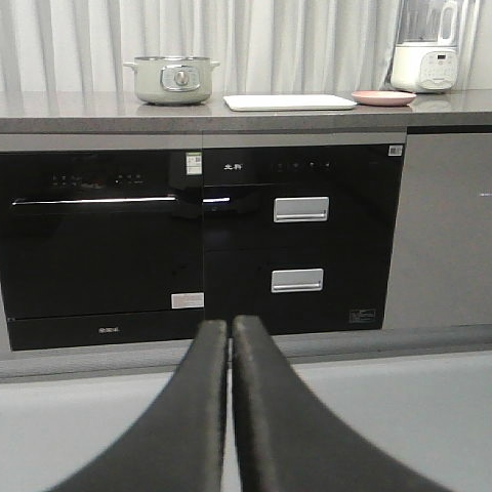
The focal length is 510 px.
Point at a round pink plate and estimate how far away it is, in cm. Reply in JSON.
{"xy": [382, 98], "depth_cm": 154.7}
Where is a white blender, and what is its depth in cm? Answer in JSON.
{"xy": [425, 50], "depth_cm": 178.7}
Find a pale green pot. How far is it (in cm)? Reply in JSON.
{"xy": [172, 79], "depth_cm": 148.6}
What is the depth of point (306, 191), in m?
1.480
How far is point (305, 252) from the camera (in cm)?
155.3
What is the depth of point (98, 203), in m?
1.409
